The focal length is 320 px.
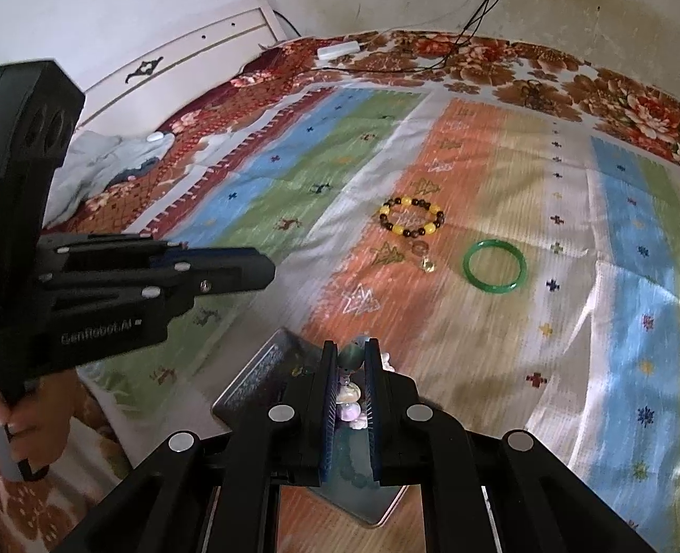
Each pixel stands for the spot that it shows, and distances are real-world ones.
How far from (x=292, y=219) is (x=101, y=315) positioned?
35.8 centimetres

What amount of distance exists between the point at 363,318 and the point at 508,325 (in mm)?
145

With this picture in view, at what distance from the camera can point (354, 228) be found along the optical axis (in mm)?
398

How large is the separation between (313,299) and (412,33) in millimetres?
999

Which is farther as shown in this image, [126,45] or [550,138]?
[126,45]

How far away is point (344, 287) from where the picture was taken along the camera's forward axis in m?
0.343

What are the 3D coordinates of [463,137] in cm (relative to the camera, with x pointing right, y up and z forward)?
(21.6, 24.6, 50.4)

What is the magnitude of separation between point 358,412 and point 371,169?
418mm

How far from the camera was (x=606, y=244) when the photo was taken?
1.013ft

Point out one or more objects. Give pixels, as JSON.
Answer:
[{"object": "greenish bead strand", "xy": [357, 464]}, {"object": "pale bead bracelet", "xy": [349, 396]}]

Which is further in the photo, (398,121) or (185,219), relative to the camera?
(398,121)

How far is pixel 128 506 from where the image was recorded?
4.2cm

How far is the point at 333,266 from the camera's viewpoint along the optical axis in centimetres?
36.5

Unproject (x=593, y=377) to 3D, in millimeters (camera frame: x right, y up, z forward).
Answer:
(236, -96, 223)

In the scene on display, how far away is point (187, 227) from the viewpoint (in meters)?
0.459

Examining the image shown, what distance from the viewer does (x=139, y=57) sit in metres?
0.680

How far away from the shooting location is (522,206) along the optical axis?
1.235 ft

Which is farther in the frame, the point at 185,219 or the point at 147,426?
the point at 185,219
